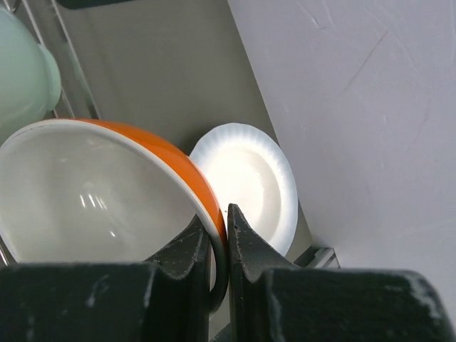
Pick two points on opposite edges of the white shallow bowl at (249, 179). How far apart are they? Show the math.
Real size: about 20.9 cm
Opposite edges: (220, 125), (289, 249)
Size in pixels = sqrt((289 - 220)^2 + (249 - 125)^2) = 142 px
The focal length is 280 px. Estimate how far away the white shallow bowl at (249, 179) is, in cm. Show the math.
Depth = focal length * real size / size in pixels = 280 * 20.9 / 142 = 41.2 cm
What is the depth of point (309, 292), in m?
0.033
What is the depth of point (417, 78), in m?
0.368
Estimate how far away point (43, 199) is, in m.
0.166
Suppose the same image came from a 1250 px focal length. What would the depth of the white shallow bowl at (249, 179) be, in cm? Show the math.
Depth = focal length * real size / size in pixels = 1250 * 20.9 / 142 = 184.0 cm
